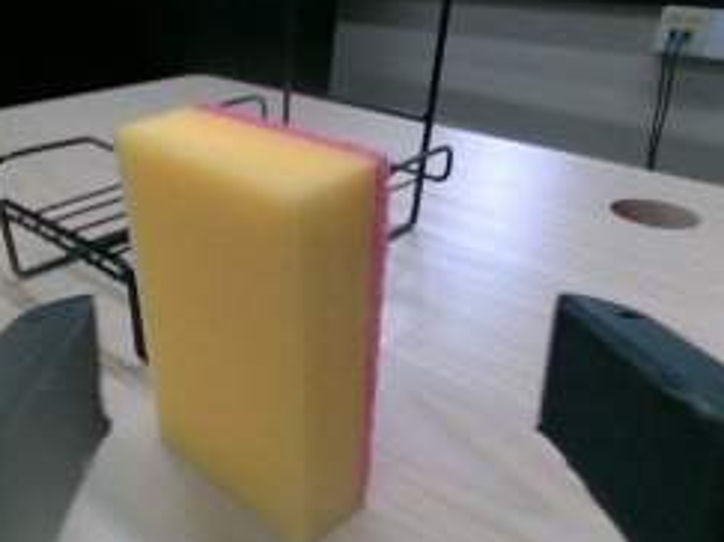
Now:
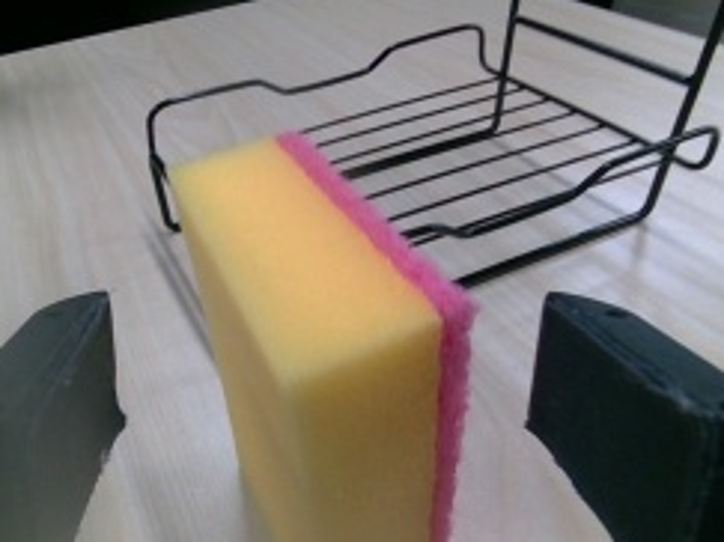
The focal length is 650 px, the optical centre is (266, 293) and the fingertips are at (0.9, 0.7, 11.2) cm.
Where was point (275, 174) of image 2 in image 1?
[210, 120]
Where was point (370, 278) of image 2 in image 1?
[319, 152]
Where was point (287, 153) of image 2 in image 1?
[210, 112]
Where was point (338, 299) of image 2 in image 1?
[305, 161]
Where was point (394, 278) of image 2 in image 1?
[334, 151]
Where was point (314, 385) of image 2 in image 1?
[309, 206]
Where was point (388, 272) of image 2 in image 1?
[329, 149]
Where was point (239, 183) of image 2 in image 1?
[187, 126]
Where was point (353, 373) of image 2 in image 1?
[330, 199]
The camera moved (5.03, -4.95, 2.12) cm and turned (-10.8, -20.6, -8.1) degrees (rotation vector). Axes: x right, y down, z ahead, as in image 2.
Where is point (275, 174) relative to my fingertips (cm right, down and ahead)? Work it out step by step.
Same point in image 1: (210, 120)
Lens distortion: small
Without the rotation = (210, 120) rotated by (10.8, 20.6, 8.1) degrees = (491, -21)
Shift in x = 491 - 275 = 216 px
Pixels from centre = 491 - 266 = 225 px
Depth = (focal length × move right - pixels from centre × move ahead) / shift = (650 × 5.03 - 225 × 2.12) / 216 = (3269.5 - 477) / 216 = 2792.5 / 216 = 12.9 cm
Right of the camera = (x - centre x) × depth / focal length = (275 - 266) × 12.9 / 650 = 0.2 cm
Down from the camera = (y - centre y) × depth / focal length = (174 - 293) × 12.9 / 650 = -2.4 cm
Offset = (right, down, depth) - fingertips = (0.2, -2.4, 12.9) - (0.9, 0.7, 11.2) = (-0.7, -3.1, 1.7) cm
Between the fingers? no
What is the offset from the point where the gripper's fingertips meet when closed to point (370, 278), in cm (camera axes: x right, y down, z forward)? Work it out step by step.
Same point in image 1: (319, 152)
Lens distortion: small
Without the rotation = (319, 152) rotated by (10.8, 20.6, 8.1) degrees = (619, 21)
Shift in y = 21 - 278 = -257 px
Pixels from centre = 21 - 293 = -272 px
Depth = (focal length × move down - pixels from centre × move ahead) / shift = (650 × (-4.95) - (-272) × 2.12) / (-257) = (-3217.5 - (-576.64)) / (-257) = -2640.86 / (-257) = 10.3 cm
Right of the camera = (x - centre x) × depth / focal length = (370 - 266) × 10.3 / 650 = 1.6 cm
Down from the camera = (y - centre y) × depth / focal length = (278 - 293) × 10.3 / 650 = -0.2 cm
Offset = (right, down, depth) - fingertips = (1.6, -0.2, 10.3) - (0.9, 0.7, 11.2) = (0.7, -0.9, -0.9) cm
Between the fingers? maybe
